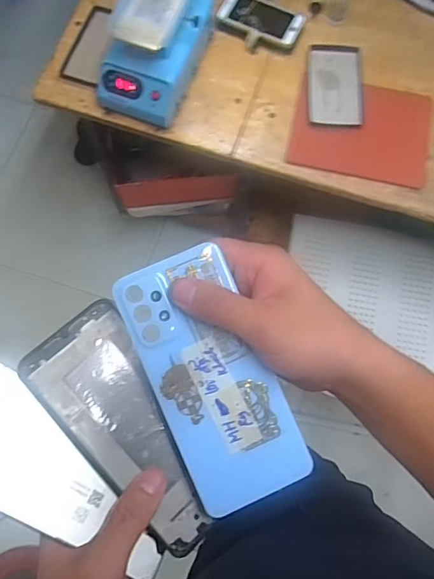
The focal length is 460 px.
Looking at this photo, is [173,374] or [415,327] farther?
[415,327]

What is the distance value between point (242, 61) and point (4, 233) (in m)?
1.04

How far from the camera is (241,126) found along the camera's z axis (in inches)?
33.31

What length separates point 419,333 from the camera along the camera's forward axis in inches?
40.97

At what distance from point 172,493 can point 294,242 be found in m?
0.85

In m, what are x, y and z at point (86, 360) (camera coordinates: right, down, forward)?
(-0.088, 0.048, 0.311)

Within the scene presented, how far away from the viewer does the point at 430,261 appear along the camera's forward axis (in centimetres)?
106.0

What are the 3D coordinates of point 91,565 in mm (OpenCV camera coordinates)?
(-70, 154, 259)

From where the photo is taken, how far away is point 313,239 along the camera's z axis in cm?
108.0

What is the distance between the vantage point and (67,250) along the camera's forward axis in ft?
5.15

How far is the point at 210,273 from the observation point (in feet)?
0.98

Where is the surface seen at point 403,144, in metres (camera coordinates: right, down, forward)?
(0.333, -0.259, 0.830)

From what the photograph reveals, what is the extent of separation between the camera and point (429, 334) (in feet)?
3.39

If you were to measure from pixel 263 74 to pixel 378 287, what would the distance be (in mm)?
532

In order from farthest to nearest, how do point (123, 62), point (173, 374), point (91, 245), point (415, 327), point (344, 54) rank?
point (91, 245) → point (415, 327) → point (344, 54) → point (123, 62) → point (173, 374)

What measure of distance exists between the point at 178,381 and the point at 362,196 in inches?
25.05

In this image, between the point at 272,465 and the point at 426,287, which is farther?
the point at 426,287

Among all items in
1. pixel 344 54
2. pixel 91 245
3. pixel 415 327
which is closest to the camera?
pixel 344 54

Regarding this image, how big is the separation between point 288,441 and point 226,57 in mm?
777

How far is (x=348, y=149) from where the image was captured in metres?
0.85

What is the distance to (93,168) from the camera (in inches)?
61.64

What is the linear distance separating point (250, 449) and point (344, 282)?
32.81 inches

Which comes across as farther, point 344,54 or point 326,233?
point 326,233
